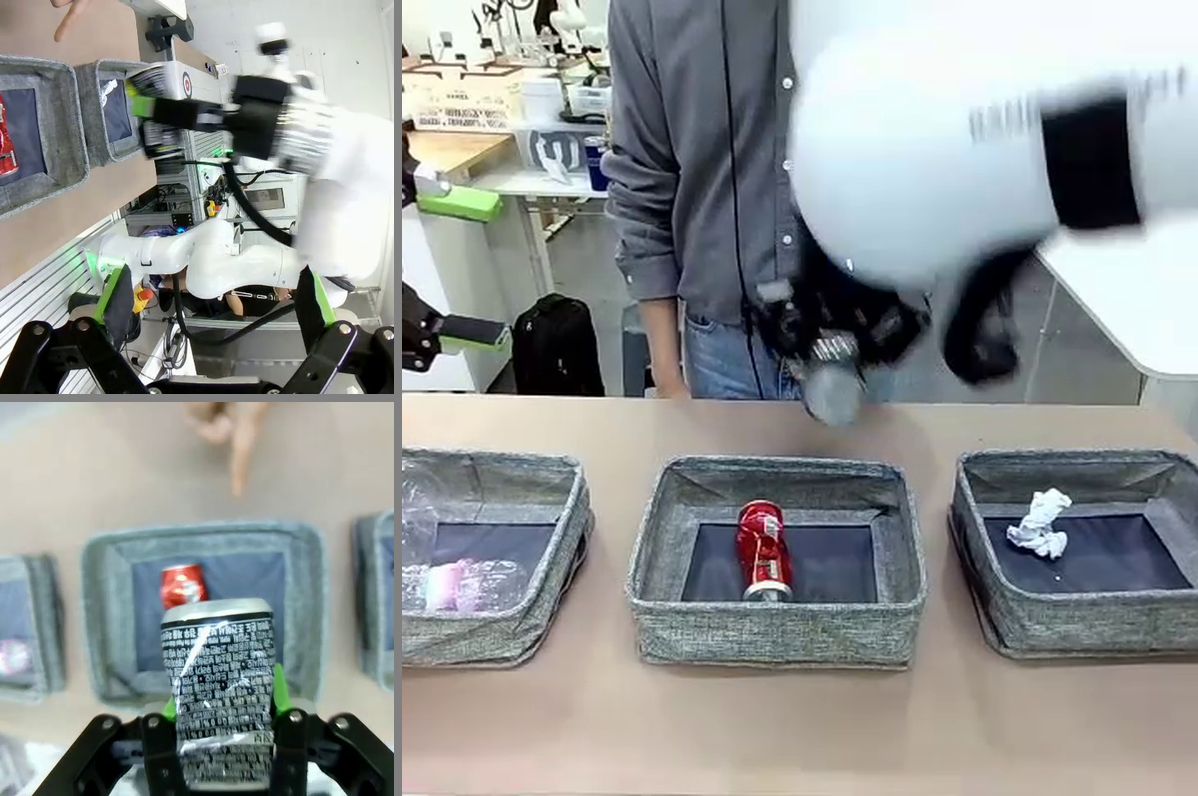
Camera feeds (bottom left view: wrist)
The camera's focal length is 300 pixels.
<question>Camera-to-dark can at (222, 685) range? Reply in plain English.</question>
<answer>Looking through the camera, the dark can at (222, 685) is about 0.107m away.</answer>
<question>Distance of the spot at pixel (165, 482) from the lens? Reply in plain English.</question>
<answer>The spot at pixel (165, 482) has a depth from the camera of 0.401m.</answer>
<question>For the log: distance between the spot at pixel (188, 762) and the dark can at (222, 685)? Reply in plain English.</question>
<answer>The direct distance between the spot at pixel (188, 762) and the dark can at (222, 685) works out to 0.033m.</answer>
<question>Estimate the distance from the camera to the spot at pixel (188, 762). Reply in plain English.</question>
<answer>The distance between the lens and the spot at pixel (188, 762) is 0.103m.</answer>
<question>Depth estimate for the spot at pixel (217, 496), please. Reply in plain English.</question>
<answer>From the lens, the spot at pixel (217, 496) is about 0.392m away.</answer>
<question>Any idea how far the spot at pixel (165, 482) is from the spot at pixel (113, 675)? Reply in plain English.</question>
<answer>The segment joining the spot at pixel (165, 482) and the spot at pixel (113, 675) has a length of 0.278m.</answer>
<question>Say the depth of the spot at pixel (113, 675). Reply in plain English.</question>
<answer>The spot at pixel (113, 675) lies at roughly 0.399m from the camera.</answer>
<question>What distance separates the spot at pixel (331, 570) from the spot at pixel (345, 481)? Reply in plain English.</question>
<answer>Between the spot at pixel (331, 570) and the spot at pixel (345, 481), the distance is 0.129m.</answer>
